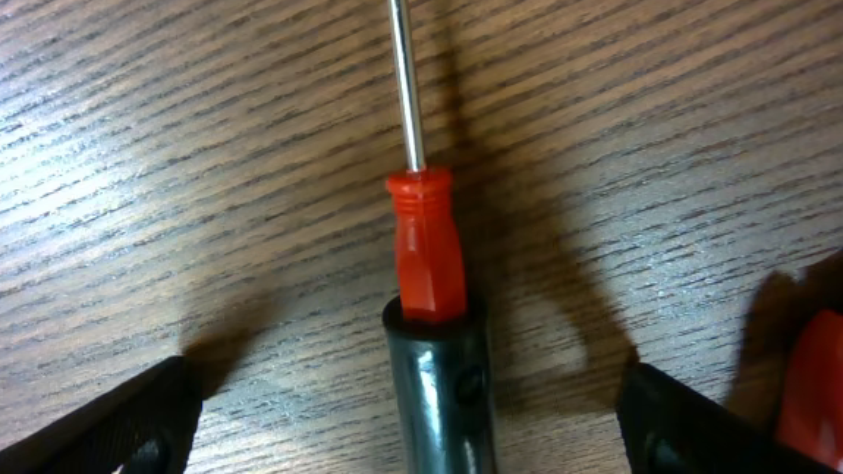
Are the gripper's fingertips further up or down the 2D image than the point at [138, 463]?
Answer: up
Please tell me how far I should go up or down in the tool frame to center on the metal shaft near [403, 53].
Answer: up: 6.2 cm
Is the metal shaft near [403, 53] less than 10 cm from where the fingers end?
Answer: yes
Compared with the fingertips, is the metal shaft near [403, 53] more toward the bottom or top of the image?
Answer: top
